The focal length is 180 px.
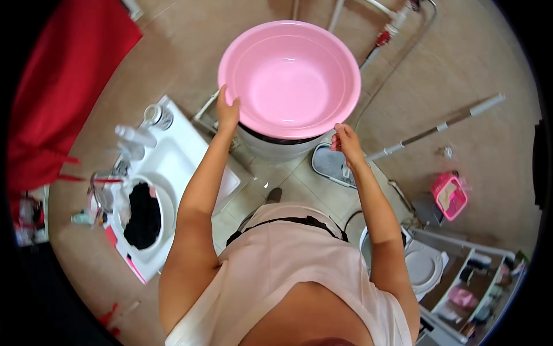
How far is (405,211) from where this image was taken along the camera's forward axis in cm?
139.8

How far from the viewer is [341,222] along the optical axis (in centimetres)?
140.2

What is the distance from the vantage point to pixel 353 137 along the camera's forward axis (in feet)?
1.437

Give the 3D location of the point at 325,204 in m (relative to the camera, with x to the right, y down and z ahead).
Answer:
(0.400, 0.340, 1.406)

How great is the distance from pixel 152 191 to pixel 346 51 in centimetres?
89.2

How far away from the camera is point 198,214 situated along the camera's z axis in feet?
1.085

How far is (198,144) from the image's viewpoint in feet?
2.064

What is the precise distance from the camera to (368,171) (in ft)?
1.295

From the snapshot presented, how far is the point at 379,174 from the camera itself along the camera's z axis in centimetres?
148.3

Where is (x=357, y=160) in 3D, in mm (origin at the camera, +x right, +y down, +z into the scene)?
(202, -9, 414)

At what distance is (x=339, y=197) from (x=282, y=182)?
19.16 inches

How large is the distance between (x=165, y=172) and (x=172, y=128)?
23.3cm

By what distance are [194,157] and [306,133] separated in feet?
1.476

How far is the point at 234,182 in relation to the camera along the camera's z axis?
613mm

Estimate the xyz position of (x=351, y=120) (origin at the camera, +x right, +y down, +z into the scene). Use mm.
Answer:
(568, -325, 1232)

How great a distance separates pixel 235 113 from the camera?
458mm
